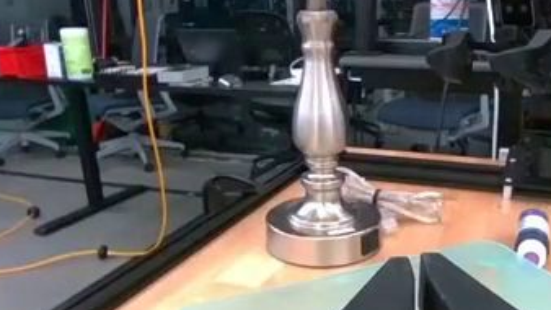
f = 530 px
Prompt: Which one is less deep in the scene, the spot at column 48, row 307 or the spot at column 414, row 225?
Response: the spot at column 414, row 225

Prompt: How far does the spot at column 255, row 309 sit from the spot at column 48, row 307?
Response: 169 cm

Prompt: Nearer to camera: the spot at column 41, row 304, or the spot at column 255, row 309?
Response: the spot at column 255, row 309

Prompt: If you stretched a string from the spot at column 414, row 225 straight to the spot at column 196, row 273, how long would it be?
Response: 25 cm

